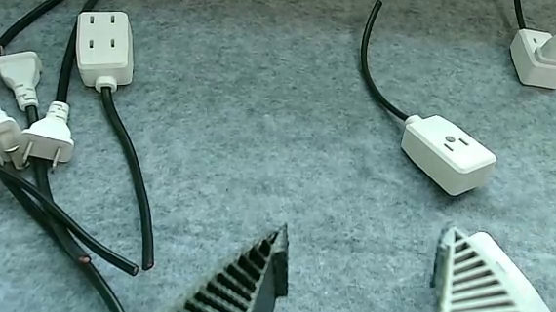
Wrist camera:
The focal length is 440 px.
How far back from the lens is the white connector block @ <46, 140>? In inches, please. It's about 8.7in away.
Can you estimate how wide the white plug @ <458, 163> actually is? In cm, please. The white plug @ <458, 163>: about 3.4cm.
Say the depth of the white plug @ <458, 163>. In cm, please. The camera is 23.6cm from the white plug @ <458, 163>.
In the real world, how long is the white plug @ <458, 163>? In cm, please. Estimated 5.5cm.
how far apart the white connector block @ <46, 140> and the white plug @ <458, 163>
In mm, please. Roughly 212mm in a straight line.
